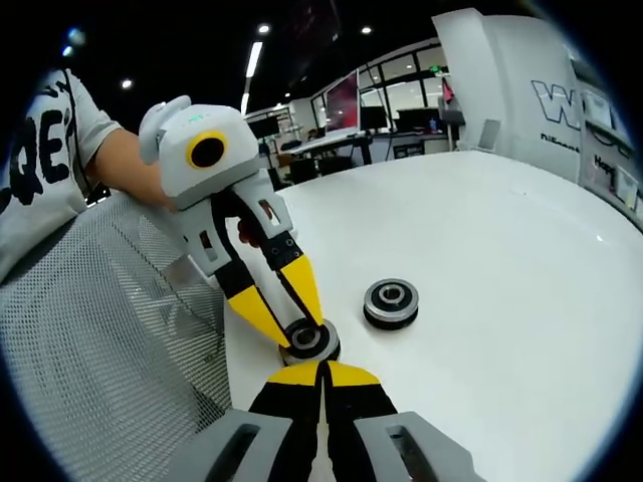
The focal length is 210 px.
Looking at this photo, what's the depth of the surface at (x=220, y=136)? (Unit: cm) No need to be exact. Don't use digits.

eleven centimetres

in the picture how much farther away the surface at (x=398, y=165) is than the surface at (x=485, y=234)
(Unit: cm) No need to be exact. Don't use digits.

thirty-seven centimetres

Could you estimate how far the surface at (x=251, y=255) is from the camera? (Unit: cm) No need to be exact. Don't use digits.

twenty-nine centimetres

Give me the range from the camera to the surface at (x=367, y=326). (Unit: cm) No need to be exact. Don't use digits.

fifteen centimetres

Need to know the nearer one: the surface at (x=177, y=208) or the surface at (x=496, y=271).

the surface at (x=177, y=208)

